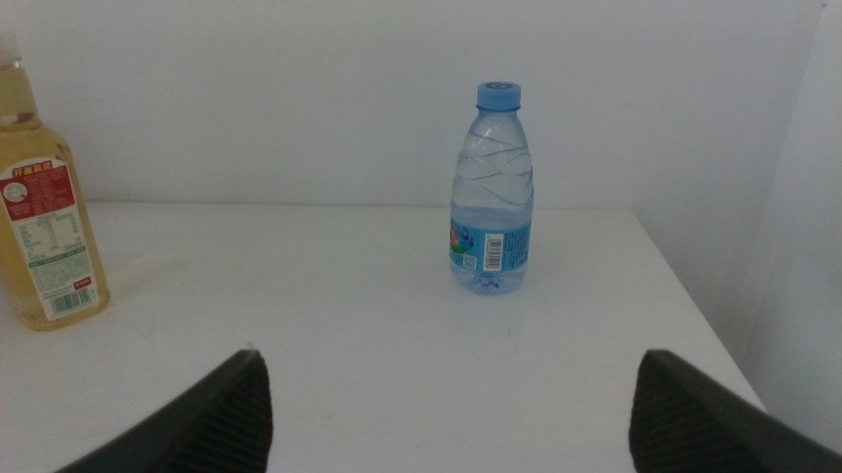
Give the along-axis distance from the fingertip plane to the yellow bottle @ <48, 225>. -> 28.4 centimeters
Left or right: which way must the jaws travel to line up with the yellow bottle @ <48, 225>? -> Left
